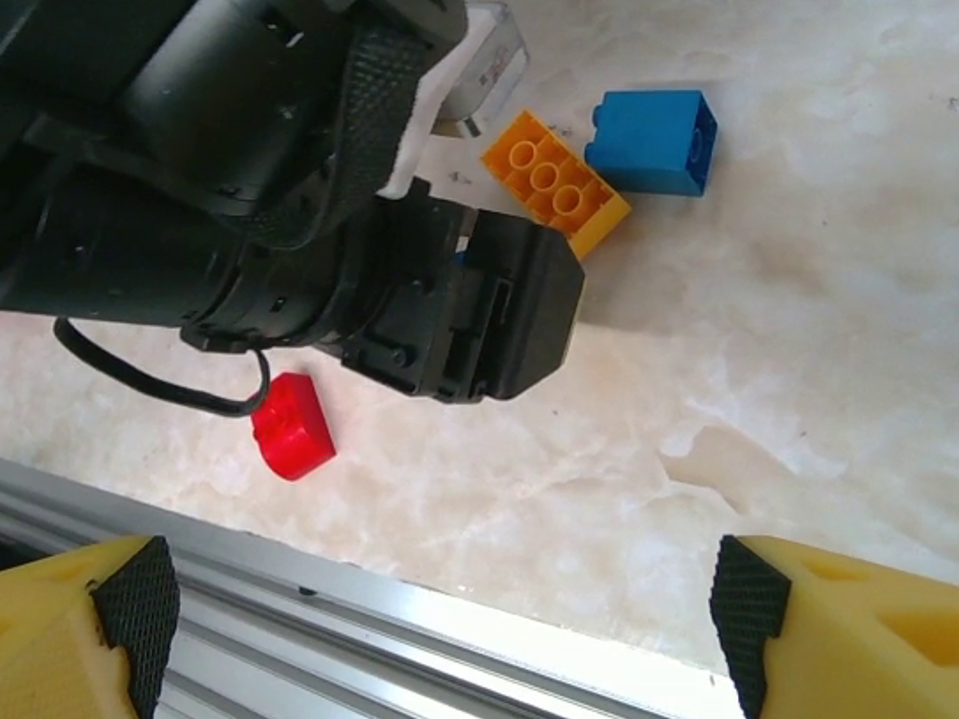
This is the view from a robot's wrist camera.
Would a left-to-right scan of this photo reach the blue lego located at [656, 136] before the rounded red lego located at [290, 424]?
no
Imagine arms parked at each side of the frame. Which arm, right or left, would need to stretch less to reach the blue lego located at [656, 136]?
right
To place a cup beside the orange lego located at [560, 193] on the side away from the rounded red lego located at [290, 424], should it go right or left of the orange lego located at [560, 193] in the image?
right
